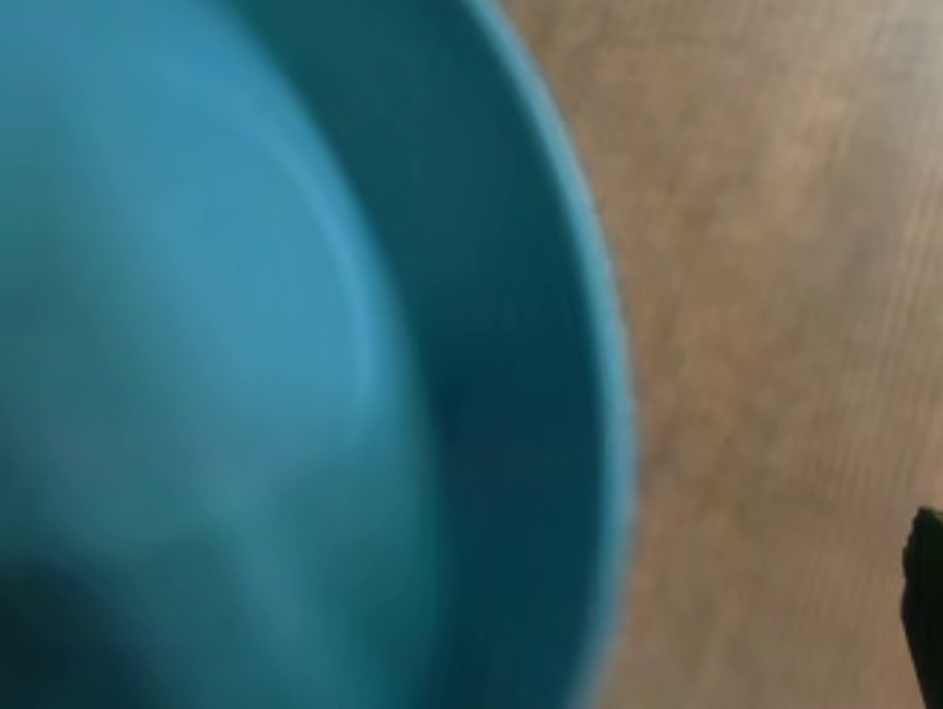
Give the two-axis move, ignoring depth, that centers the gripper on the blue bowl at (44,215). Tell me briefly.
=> Shift it 6.8 centimetres to the left and 0.1 centimetres up.
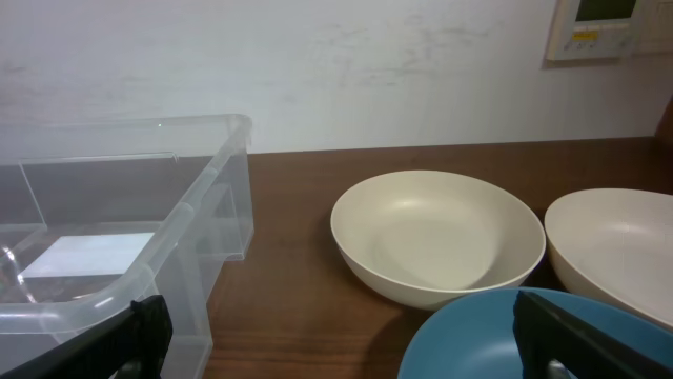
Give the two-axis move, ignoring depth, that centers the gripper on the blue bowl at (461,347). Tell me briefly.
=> Shift it 9.2 centimetres to the right and 13.7 centimetres down.
